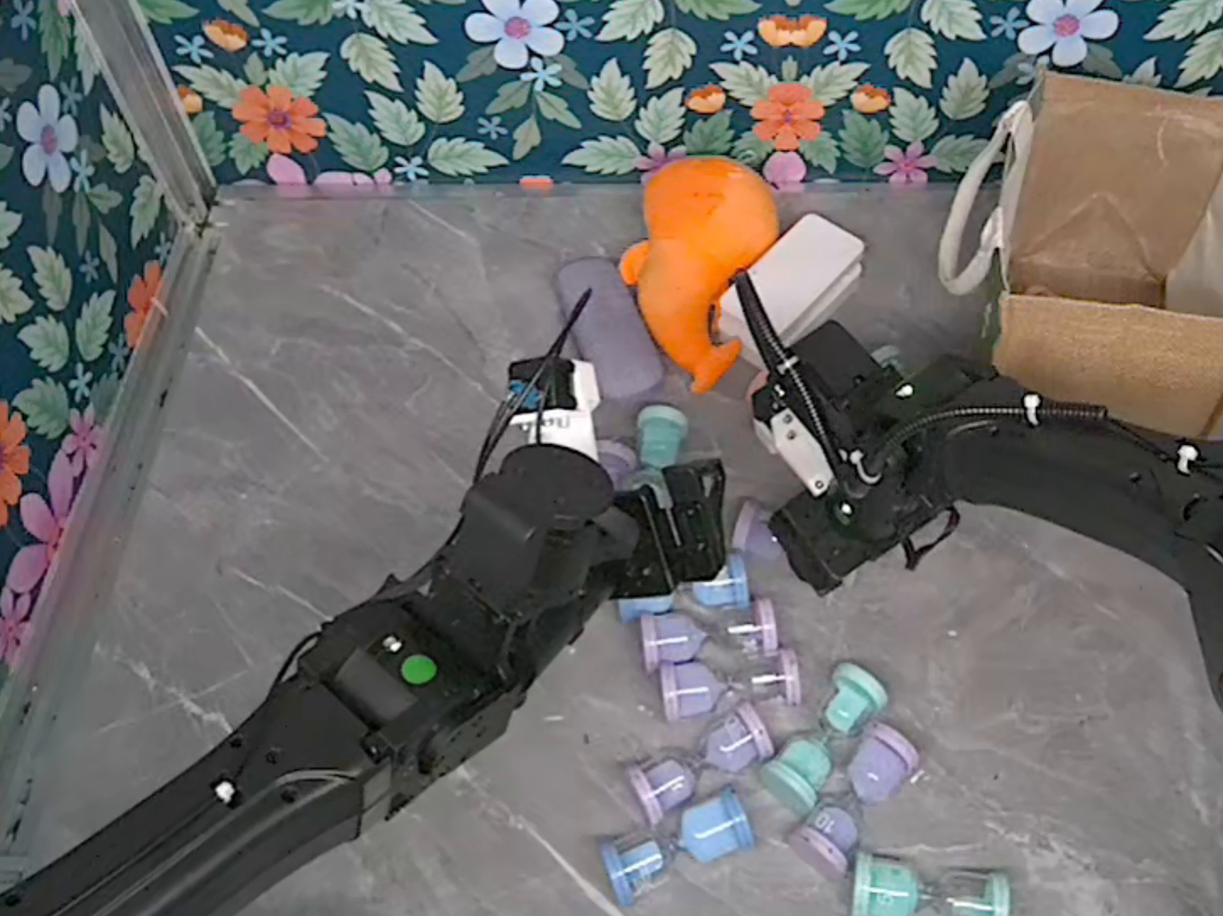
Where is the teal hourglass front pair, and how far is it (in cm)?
(881, 888), 78.9 cm
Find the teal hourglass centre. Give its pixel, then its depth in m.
(857, 694), 0.883 m
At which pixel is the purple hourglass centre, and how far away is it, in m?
(662, 785), 0.834 m
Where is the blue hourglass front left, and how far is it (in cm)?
(626, 864), 80.0 cm
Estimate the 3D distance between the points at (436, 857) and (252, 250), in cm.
62.2
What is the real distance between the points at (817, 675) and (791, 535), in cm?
11.0
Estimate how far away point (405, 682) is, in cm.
55.5
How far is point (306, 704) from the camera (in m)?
0.539
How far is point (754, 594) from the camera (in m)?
0.928
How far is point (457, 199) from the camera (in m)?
1.238
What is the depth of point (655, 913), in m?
0.815
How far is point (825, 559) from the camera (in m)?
0.858
